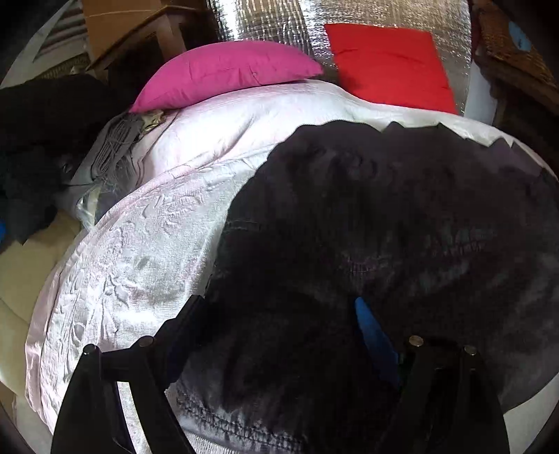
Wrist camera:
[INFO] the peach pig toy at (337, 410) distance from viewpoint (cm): not in view
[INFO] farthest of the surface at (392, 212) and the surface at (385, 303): surface at (392, 212)
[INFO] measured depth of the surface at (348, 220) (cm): 14.0
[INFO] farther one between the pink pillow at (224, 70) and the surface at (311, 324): pink pillow at (224, 70)
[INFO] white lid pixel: not in the image
